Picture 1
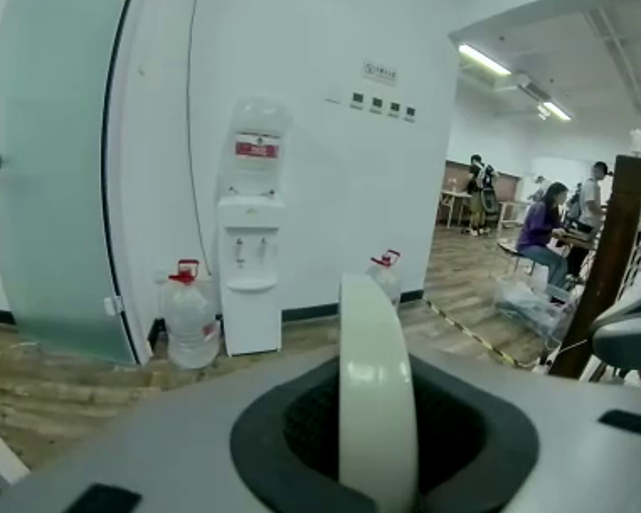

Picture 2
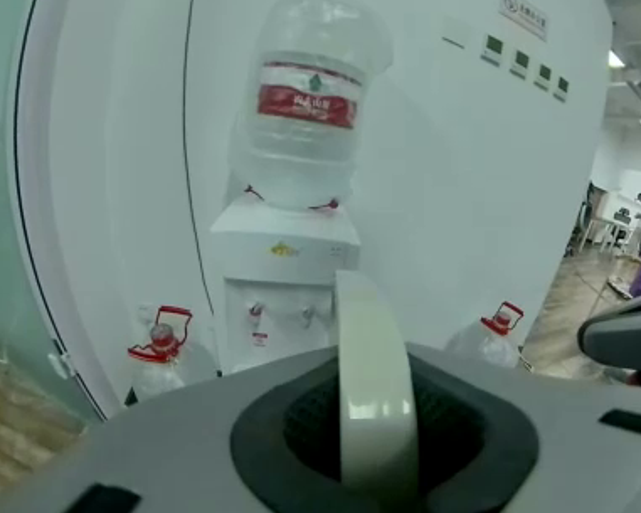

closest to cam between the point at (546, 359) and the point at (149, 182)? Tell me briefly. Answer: It's the point at (149, 182).
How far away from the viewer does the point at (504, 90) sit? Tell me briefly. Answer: Roughly 0.59 meters from the viewpoint.
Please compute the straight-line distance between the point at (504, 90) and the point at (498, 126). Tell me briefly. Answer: Just about 0.13 meters.
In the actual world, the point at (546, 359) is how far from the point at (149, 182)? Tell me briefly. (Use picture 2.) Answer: Looks like 2.14 meters.
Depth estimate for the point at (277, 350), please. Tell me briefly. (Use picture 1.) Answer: 1.45 meters.
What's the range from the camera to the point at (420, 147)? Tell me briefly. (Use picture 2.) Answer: That's 0.68 meters.
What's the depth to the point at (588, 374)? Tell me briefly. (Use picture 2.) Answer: Roughly 1.01 meters.
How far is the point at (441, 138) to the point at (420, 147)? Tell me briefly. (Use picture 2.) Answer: They're about 0.08 meters apart.
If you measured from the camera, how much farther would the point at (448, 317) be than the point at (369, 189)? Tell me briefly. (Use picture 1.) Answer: by 0.24 meters
